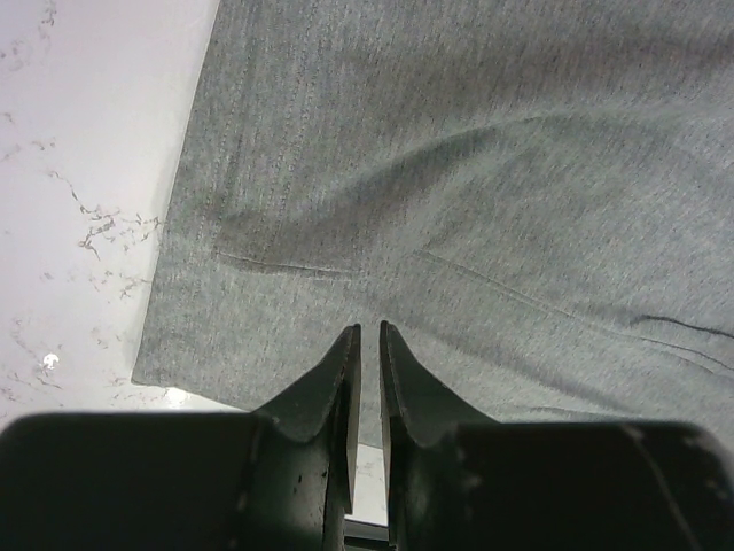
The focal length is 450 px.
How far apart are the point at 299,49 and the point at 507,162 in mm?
92

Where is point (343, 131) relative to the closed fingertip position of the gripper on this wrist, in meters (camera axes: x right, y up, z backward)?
(-0.010, 0.074, -0.022)

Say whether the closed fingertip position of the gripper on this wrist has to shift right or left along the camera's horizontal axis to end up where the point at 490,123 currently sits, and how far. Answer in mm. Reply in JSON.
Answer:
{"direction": "right", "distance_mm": 45}

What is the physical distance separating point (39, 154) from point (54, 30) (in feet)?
0.164

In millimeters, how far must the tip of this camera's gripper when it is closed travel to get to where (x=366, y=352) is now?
104

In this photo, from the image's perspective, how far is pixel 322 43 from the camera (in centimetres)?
15.7

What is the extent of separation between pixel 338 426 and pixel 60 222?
0.589 ft

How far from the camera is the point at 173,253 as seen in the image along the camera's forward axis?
0.674ft

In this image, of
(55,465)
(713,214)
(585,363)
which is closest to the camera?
(55,465)

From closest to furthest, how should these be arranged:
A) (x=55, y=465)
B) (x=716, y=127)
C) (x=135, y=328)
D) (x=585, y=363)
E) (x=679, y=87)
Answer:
(x=55, y=465), (x=679, y=87), (x=716, y=127), (x=135, y=328), (x=585, y=363)

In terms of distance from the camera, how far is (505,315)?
237 millimetres

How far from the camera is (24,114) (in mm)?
170

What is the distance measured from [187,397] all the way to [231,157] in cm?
16.1

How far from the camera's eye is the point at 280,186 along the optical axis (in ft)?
0.604

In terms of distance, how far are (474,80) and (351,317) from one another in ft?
0.417

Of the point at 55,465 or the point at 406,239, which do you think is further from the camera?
the point at 406,239

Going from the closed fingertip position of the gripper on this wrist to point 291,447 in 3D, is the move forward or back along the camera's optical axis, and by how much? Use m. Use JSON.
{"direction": "back", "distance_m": 0.106}

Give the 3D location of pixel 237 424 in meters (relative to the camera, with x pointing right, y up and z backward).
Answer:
(-0.011, -0.012, -0.037)

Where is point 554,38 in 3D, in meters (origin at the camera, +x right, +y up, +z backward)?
(0.063, 0.083, -0.154)

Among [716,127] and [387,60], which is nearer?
[387,60]

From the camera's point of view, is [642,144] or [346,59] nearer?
[346,59]

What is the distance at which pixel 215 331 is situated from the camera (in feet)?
0.775

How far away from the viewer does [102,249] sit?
0.206 m

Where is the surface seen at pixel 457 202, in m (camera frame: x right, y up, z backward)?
(0.036, 0.032, -0.195)

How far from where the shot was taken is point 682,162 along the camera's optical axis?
189 millimetres

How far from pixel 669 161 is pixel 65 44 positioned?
238mm

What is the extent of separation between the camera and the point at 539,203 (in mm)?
196
